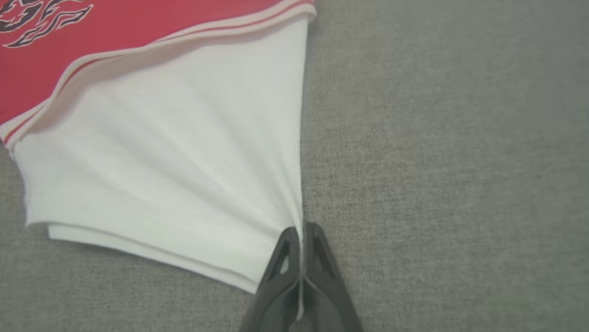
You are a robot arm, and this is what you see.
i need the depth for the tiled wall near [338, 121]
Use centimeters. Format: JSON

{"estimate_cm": null}

In this picture, how far from the camera is the white sleeve near [166, 171] in centimeters? Format: JSON

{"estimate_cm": 11.9}

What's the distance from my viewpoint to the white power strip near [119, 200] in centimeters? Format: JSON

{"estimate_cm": null}

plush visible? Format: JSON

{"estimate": false}

